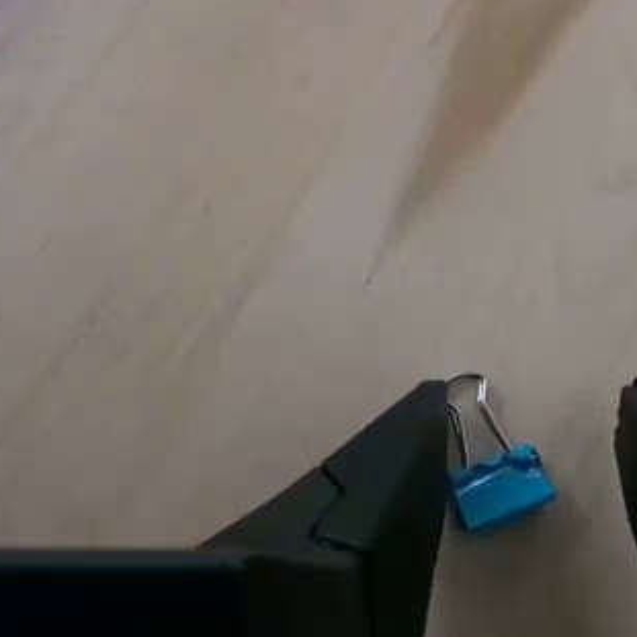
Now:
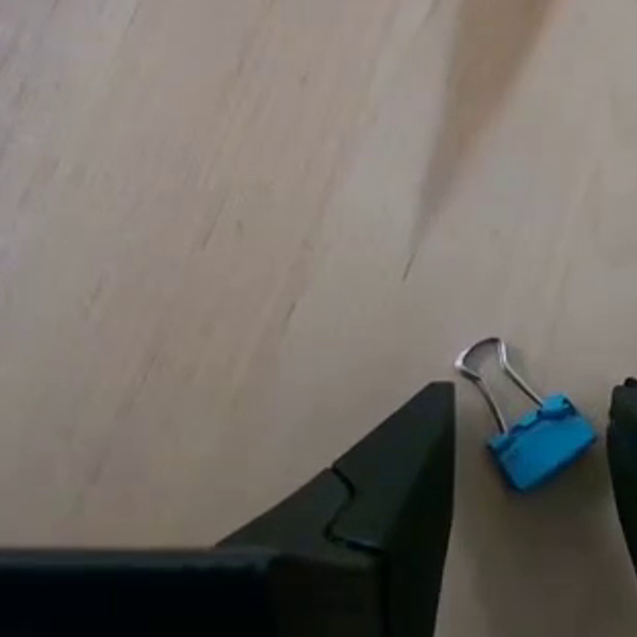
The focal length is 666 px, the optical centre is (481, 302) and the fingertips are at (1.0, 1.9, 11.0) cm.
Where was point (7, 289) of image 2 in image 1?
out of view
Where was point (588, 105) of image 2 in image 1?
[567, 155]
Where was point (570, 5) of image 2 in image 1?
[562, 60]
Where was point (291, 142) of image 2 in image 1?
[272, 140]
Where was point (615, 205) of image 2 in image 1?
[581, 254]
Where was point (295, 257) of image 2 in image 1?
[256, 250]
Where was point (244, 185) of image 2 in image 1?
[217, 174]
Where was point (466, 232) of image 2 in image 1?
[432, 259]
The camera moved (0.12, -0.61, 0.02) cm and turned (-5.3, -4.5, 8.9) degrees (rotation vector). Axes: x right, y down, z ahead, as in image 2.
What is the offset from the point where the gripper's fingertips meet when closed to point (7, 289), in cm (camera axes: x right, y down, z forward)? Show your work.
Same point in image 1: out of view, so can't triangulate
Estimated depth: about 10.5 cm
Right of the camera = (x - centre x) * depth / focal length = (7 - 481) * 10.5 / 666 = -7.5 cm
Down from the camera = (y - centre y) * depth / focal length = (289 - 302) * 10.5 / 666 = -0.2 cm
From the fingertips = (right, down, depth) - fingertips = (-7.5, -0.2, 10.5) - (1.0, 1.9, 11.0) = (-8.5, -2.1, -0.5) cm
Between the fingers? no
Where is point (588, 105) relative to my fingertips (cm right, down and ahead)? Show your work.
Same point in image 1: (567, 155)
Lens distortion: small
Without the rotation = (567, 155) rotated by (5.3, 4.5, -8.9) degrees = (594, 71)
Shift in y = 71 - 105 = -34 px
Pixels from centre = 71 - 302 = -231 px
Depth = (focal length * move down - pixels from centre * move ahead) / shift = (666 * (-0.61) - (-231) * 0.02) / (-34) = (-406.26 - (-4.62)) / (-34) = -401.64 / (-34) = 11.8 cm
Right of the camera = (x - centre x) * depth / focal length = (588 - 481) * 11.8 / 666 = 1.9 cm
Down from the camera = (y - centre y) * depth / focal length = (105 - 302) * 11.8 / 666 = -3.5 cm
From the fingertips = (right, down, depth) - fingertips = (1.9, -3.5, 11.8) - (1.0, 1.9, 11.0) = (0.9, -5.4, 0.8) cm
Between the fingers? no
